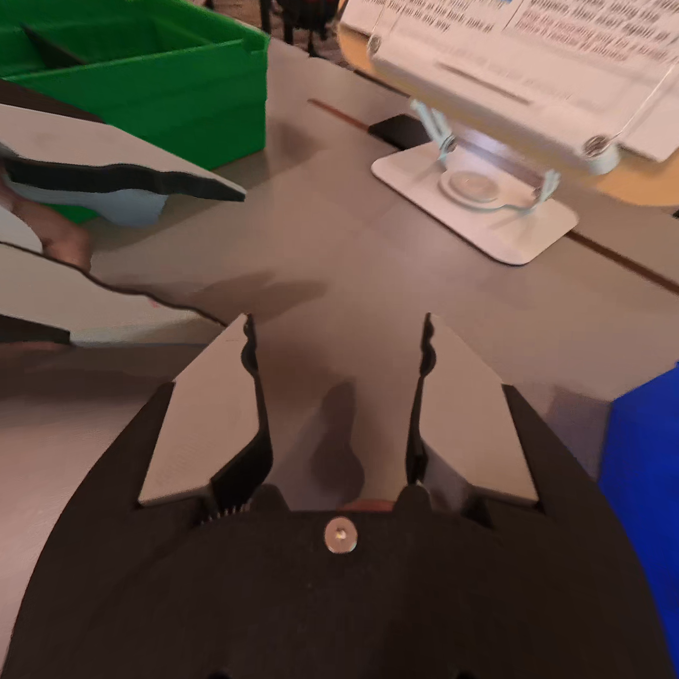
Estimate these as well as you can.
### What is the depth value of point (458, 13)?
approximately 21.2 centimeters

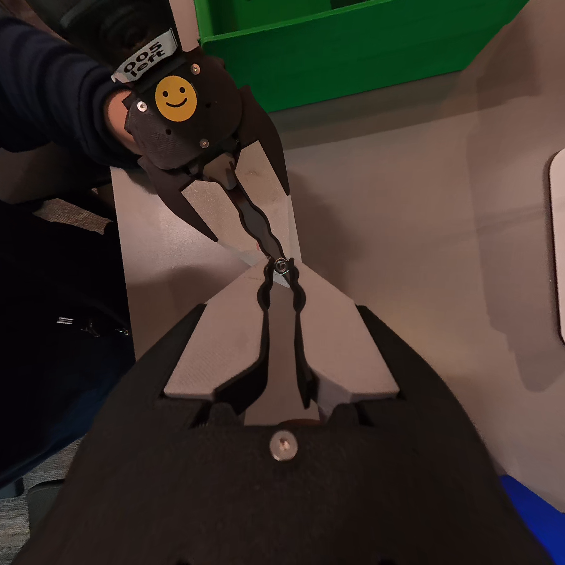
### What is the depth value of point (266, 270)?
approximately 12.3 centimeters

